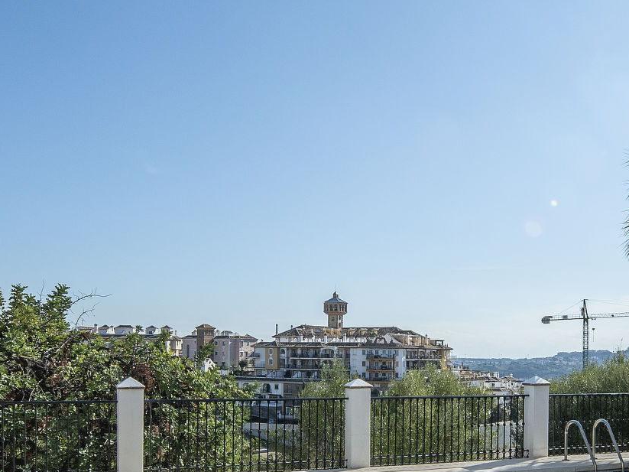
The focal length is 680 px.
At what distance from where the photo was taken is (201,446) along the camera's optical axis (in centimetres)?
996

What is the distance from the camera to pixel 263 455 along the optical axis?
1109 cm

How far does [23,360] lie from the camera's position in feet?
32.7

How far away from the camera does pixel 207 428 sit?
383 inches

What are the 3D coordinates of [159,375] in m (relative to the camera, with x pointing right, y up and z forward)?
(-2.22, -2.12, 10.13)

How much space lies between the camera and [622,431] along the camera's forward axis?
12.0m

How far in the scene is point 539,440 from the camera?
32.9 ft

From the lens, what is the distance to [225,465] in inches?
374

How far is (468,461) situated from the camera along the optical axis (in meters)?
9.60

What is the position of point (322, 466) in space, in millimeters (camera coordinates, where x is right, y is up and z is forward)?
(117, -3347, 9463)

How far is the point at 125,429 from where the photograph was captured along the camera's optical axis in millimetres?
8440
